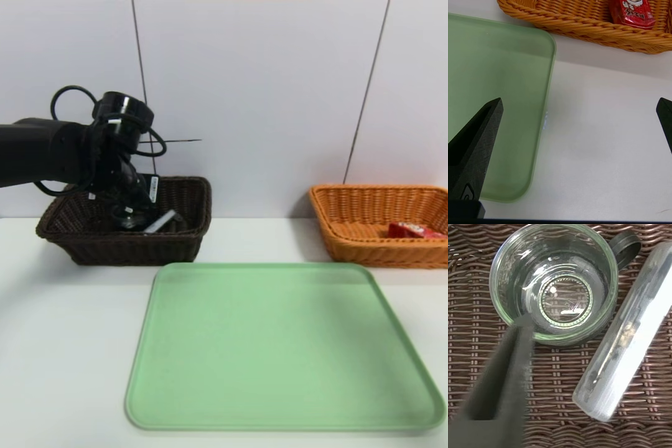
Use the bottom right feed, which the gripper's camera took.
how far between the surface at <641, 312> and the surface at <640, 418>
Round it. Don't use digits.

Eight centimetres

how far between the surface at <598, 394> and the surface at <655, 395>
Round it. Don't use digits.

Five centimetres

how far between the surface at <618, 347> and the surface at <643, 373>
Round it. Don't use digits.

Three centimetres

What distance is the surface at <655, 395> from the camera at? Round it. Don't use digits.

Twenty-two centimetres

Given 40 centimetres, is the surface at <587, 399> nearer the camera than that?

Yes

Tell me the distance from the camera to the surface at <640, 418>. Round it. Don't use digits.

Twenty-two centimetres

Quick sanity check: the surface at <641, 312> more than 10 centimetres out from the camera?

Yes

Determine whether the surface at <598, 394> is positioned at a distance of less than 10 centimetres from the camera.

No

